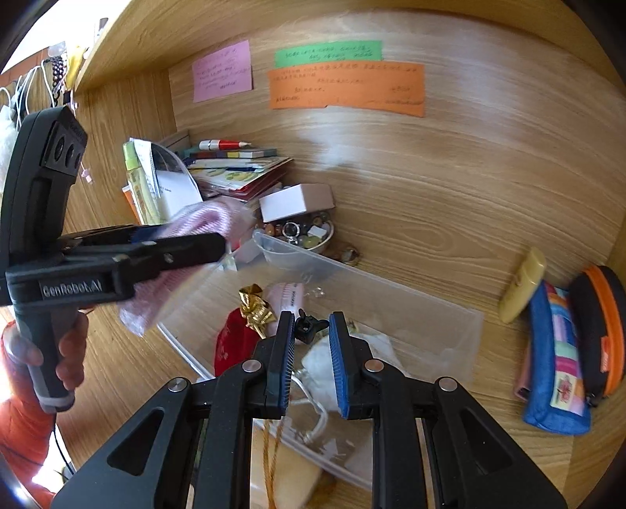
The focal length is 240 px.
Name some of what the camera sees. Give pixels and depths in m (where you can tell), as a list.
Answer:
- white box [294,202]: 0.281 m
- gold bow [256,310]: 0.202 m
- blue pencil case [556,352]
- worktop [430,219]: 0.275 m

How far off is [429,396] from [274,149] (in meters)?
0.35

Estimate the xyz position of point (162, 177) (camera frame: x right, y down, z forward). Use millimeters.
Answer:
(-229, -127, 311)

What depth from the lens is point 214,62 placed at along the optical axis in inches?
10.86

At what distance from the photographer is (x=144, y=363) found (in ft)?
0.73

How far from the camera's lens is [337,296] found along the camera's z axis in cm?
26.2

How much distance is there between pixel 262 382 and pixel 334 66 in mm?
310

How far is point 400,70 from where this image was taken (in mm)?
188

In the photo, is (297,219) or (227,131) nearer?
(297,219)

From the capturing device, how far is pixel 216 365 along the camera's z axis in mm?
196

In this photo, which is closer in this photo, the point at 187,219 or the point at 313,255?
the point at 187,219

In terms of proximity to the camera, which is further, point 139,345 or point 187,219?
point 139,345

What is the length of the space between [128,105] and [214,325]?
0.43m

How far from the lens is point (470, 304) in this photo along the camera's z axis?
0.878 feet

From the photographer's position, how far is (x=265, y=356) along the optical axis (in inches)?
3.32

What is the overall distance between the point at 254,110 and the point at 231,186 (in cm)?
14.7

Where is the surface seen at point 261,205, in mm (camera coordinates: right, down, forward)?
(-64, -72, 312)

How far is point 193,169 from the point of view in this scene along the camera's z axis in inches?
12.53
